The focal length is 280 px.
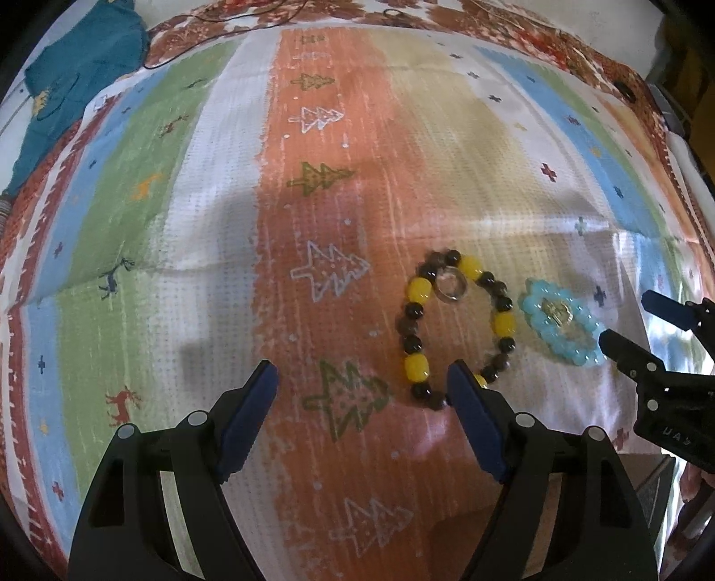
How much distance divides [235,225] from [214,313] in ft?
0.17

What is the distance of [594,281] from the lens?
0.495 ft

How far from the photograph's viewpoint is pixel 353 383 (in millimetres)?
126

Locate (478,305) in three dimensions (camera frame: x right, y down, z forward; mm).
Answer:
(64, 6, 143)

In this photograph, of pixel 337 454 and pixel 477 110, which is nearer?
pixel 337 454

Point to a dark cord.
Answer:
(248, 31)

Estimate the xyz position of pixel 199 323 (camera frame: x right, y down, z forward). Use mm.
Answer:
(-86, 15, 126)

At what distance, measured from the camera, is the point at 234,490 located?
0.10 meters

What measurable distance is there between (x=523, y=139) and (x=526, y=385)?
21.3 cm

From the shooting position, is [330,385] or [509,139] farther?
[509,139]

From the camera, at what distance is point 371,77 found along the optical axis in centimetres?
20.9

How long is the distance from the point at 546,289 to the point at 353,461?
150mm

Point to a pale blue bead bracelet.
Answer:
[581,355]

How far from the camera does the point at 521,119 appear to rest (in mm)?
205

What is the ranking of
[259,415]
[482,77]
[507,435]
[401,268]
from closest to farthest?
1. [507,435]
2. [259,415]
3. [401,268]
4. [482,77]

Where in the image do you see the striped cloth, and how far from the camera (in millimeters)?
(312, 223), 151 millimeters

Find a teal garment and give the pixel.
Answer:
[67,90]

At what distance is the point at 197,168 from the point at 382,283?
0.515ft

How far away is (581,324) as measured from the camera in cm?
13.9

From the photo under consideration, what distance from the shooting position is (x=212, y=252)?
139 mm

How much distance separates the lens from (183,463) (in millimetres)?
50
